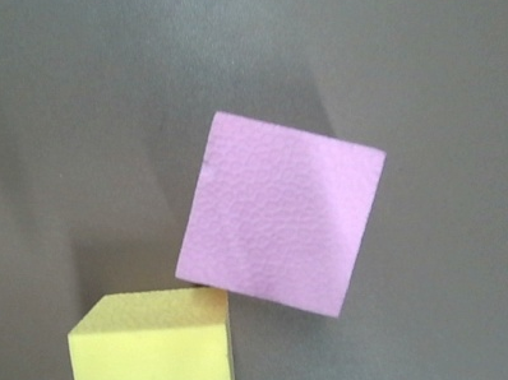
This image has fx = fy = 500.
In a Ken Burns effect going from the pink block at [282, 197] to the yellow cube at [149, 352], does the view drift left or right?
Answer: left
The pink block at [282, 197] is not as close as the yellow cube at [149, 352] to which side edge of the photo, right or left?
Answer: left
